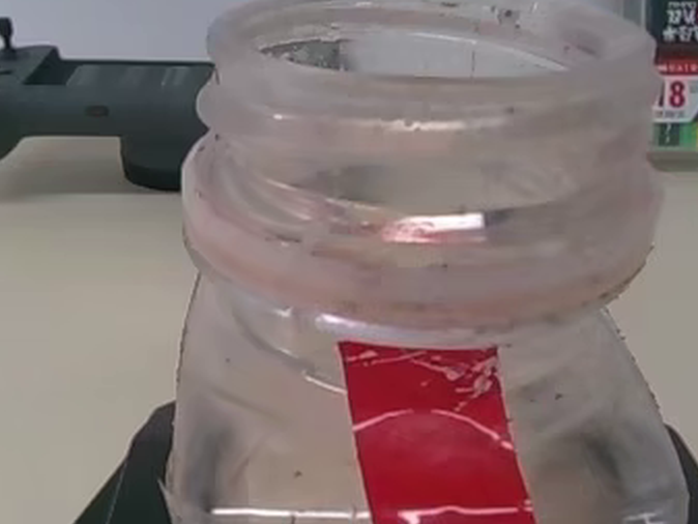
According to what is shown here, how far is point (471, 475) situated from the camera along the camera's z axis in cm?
6.0

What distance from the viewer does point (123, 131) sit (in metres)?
0.404

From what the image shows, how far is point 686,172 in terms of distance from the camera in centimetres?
49.5

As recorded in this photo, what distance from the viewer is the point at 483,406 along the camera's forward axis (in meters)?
0.064

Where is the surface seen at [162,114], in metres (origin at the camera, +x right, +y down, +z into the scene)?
(-0.090, -0.071, 0.401)

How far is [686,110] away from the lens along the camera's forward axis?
481mm

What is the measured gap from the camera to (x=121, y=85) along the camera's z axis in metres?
0.416

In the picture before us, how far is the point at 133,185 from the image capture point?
0.438 metres

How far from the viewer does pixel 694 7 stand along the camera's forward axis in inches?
18.95

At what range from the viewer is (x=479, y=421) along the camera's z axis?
0.208ft
